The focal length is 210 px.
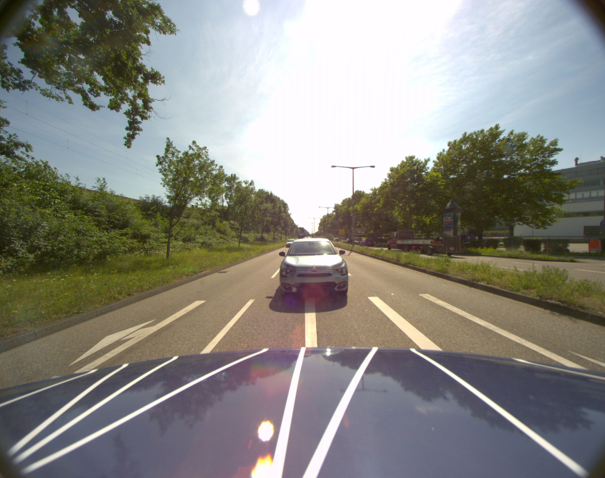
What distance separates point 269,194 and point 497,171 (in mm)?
33023

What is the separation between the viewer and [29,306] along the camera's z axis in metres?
4.93

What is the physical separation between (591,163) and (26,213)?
13789 cm

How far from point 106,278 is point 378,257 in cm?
1395

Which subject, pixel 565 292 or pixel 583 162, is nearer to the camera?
pixel 565 292

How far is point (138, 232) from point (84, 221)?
12.3 feet

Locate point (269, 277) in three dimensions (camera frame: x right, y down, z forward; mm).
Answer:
(-1496, 1566, 9309)

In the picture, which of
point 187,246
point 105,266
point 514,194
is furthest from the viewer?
point 514,194

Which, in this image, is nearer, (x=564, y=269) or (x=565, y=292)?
(x=565, y=292)

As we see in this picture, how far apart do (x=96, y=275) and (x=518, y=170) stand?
1511 inches

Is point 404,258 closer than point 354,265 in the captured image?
Yes

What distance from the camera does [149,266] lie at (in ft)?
37.5

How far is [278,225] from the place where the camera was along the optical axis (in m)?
41.1

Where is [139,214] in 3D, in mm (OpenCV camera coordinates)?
(-13127, -2182, 16997)

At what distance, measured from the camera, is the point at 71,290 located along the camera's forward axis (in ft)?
21.3

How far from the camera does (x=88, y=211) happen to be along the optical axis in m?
14.4

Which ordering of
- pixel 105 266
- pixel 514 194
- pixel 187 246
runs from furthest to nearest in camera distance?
pixel 514 194 → pixel 187 246 → pixel 105 266

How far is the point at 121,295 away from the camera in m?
5.83

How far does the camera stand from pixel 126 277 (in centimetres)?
807

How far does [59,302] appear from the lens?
5.23 metres

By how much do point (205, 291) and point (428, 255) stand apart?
19.2m

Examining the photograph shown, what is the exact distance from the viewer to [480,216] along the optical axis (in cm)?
2550

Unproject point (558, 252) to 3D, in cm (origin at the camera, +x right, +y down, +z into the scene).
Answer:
(2424, 108, 2023)
